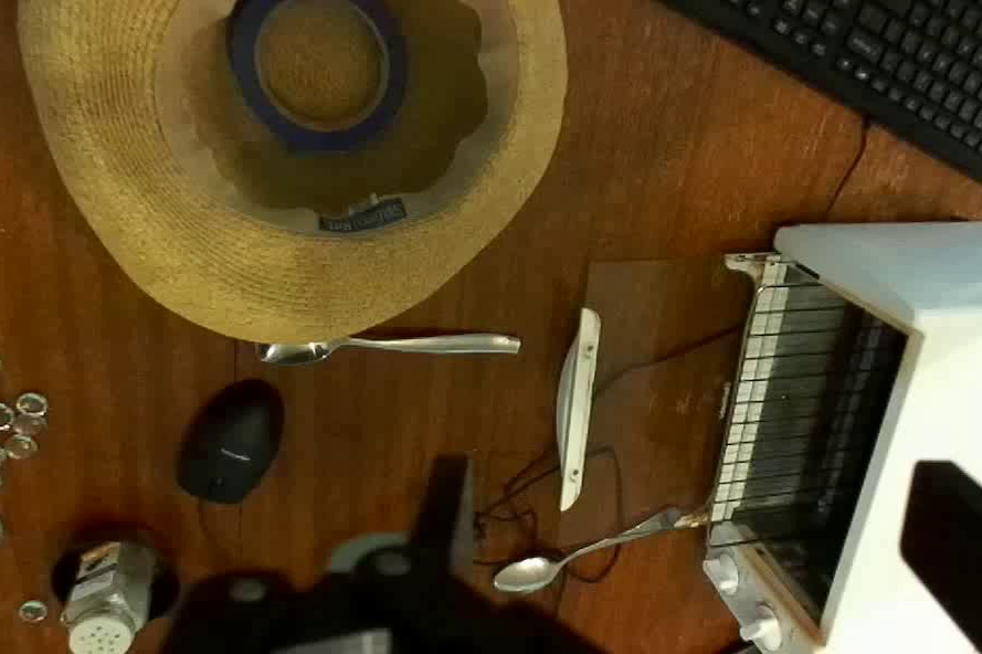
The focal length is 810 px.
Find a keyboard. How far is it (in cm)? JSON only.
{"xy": [924, 77], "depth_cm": 64.9}
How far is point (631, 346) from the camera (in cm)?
71.2
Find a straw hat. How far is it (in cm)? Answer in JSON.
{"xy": [283, 275], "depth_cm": 47.6}
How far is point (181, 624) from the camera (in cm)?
10.1
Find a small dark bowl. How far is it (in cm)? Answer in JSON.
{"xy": [64, 570], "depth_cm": 61.7}
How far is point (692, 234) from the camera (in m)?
0.677
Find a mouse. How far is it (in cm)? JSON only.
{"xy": [234, 443], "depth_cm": 61.3}
